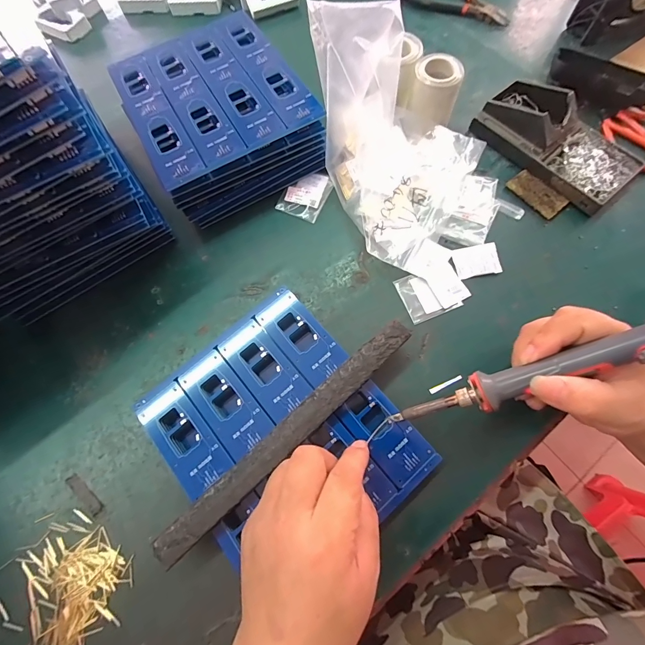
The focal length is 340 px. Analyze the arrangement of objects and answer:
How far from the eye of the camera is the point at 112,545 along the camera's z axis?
27.5 centimetres

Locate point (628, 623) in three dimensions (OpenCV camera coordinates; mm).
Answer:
(193, 189, 220)

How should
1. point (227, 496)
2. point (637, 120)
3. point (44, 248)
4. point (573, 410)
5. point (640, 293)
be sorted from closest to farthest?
point (573, 410) < point (227, 496) < point (44, 248) < point (640, 293) < point (637, 120)

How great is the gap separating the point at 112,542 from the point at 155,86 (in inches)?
16.32

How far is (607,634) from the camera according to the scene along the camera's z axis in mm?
212

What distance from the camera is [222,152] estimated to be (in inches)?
11.82

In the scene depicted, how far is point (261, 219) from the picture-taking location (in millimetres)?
351

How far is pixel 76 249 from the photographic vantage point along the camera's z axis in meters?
0.288

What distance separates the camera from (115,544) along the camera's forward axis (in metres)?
0.276

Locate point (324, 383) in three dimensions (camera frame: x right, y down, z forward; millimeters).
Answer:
(1, 47, 267)

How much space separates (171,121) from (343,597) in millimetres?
395

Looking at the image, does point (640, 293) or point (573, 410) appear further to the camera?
point (640, 293)

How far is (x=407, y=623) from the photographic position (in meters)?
0.312

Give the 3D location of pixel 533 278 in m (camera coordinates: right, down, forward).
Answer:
(0.200, -0.043, 0.318)

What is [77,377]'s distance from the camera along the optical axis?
314 millimetres

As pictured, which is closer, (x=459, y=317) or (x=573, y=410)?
(x=573, y=410)

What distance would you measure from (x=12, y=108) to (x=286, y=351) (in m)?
0.231

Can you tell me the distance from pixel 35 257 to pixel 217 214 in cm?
15.4

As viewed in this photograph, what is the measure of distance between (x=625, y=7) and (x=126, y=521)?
29.14 inches

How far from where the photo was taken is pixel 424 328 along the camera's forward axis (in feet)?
1.018

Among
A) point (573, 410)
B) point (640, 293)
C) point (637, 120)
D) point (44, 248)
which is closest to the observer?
point (573, 410)

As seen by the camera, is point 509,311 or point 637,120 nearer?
point 509,311

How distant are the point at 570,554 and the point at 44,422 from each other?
1.784 ft
